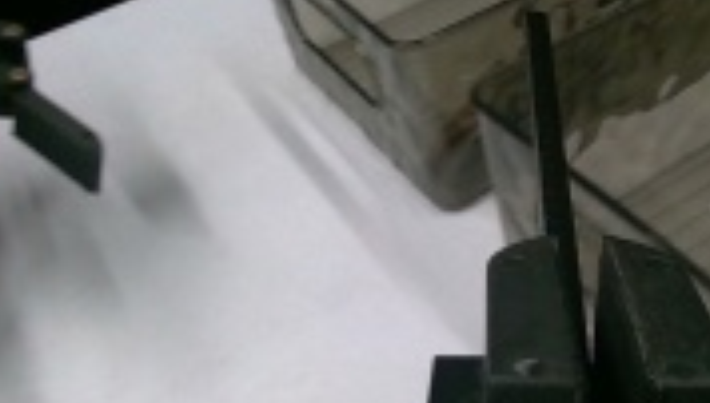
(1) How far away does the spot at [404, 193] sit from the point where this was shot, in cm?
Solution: 35.2
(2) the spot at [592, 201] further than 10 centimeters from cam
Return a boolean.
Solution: True
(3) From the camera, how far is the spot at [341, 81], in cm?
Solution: 36.8
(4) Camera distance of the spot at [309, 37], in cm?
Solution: 38.8
